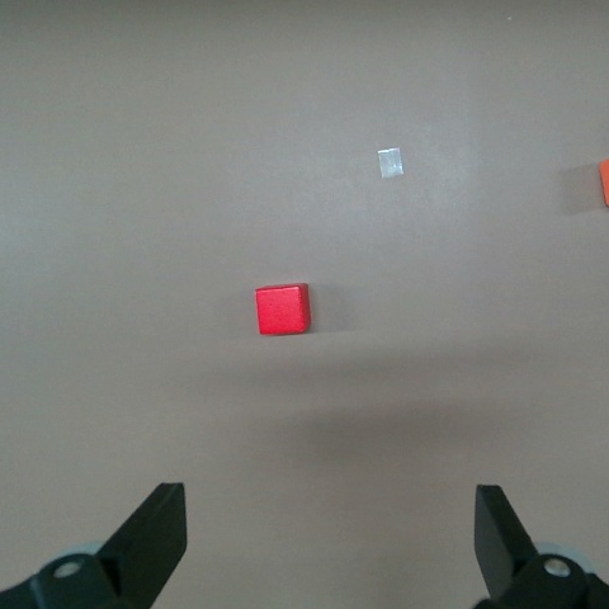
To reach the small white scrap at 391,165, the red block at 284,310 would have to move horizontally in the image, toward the right.
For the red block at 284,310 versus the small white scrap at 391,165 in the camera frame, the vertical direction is down.
